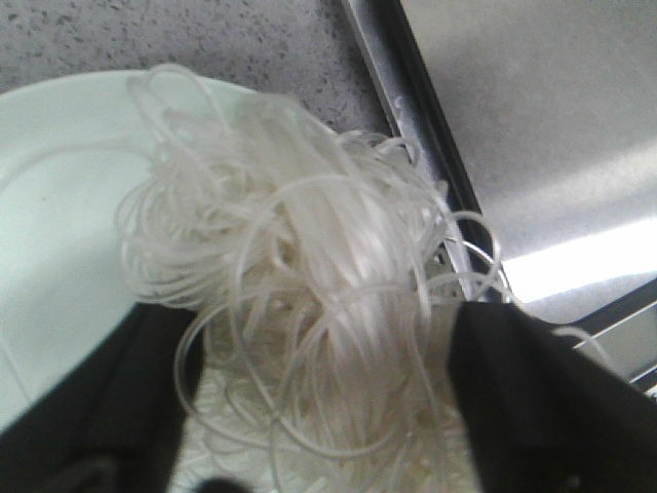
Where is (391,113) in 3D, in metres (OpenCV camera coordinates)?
(0.022, -0.039, 0.177)

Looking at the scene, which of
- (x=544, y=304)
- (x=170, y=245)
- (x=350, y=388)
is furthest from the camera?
(x=544, y=304)

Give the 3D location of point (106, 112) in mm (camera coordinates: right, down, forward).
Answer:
(-68, -34, 153)

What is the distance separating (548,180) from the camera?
7.08 inches

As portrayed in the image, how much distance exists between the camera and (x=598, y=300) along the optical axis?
0.602ft

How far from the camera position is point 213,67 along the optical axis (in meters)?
0.17

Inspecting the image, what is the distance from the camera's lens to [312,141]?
0.13 metres

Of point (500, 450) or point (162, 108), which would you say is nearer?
point (500, 450)

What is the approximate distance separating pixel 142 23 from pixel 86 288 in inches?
3.48

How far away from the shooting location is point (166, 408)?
0.09 meters

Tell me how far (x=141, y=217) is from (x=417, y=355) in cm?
8.2

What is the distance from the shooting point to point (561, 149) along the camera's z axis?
0.597 feet

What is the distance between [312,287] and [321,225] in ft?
0.05

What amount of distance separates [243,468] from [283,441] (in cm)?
1.3

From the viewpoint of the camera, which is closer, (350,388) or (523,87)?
(350,388)

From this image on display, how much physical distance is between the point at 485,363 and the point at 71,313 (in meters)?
0.12

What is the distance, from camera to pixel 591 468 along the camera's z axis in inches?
3.00

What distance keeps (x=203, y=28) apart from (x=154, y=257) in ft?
0.29

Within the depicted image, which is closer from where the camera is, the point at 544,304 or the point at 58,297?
the point at 58,297

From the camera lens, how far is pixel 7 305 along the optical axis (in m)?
0.15

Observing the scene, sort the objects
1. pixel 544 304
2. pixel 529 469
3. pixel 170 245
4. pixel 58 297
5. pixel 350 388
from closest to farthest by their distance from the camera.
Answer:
1. pixel 529 469
2. pixel 350 388
3. pixel 170 245
4. pixel 58 297
5. pixel 544 304

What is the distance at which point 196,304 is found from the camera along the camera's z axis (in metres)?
0.11

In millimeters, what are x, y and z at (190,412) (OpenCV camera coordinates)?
(-29, 39, 104)
